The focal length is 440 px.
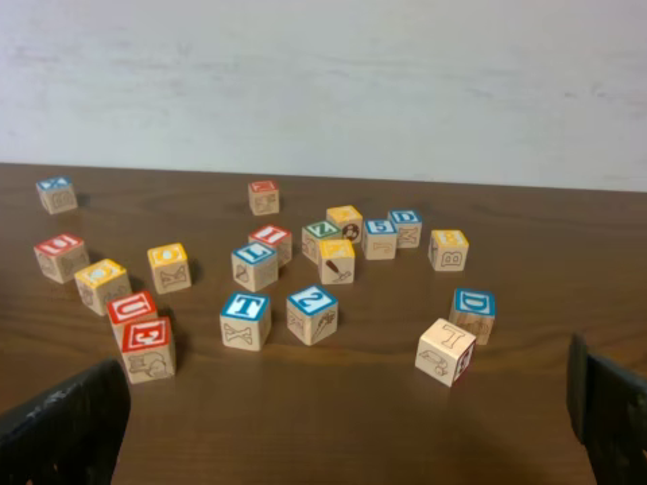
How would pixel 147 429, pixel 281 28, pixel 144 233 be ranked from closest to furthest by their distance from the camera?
pixel 147 429
pixel 144 233
pixel 281 28

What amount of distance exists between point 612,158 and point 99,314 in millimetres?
665

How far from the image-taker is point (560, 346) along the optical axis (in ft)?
1.124

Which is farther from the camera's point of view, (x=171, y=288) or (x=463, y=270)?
(x=463, y=270)

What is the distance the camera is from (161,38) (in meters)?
0.543

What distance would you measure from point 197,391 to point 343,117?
40.4 centimetres

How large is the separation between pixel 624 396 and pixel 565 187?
62.8cm

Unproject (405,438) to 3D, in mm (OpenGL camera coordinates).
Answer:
(51, -123, -273)

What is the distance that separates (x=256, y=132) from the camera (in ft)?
1.956

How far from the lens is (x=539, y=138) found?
1.933ft

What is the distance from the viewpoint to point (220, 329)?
35.5 centimetres

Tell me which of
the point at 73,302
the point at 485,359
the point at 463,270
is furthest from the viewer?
the point at 463,270

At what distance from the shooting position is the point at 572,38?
0.526 metres

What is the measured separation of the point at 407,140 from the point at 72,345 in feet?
1.495

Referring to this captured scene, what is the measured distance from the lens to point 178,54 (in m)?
0.552

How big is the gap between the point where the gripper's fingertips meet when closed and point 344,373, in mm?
230

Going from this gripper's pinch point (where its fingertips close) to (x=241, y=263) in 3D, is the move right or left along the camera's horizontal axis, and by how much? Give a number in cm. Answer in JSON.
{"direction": "left", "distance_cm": 7.5}

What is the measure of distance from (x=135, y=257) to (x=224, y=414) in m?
0.216

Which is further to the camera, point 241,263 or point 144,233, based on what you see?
point 144,233

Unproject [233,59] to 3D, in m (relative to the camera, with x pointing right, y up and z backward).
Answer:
(-0.112, 0.229, -0.552)

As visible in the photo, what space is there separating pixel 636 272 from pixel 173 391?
0.454 m

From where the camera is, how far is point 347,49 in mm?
541

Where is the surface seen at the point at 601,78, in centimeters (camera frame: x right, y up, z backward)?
(36.3, 21.4, -54.8)

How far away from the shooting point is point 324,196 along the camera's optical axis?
0.571m

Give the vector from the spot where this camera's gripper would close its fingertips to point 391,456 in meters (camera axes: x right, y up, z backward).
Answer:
(0.037, -0.095, -0.167)

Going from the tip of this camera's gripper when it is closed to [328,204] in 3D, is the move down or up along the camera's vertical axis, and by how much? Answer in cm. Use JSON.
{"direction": "up", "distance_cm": 8.3}
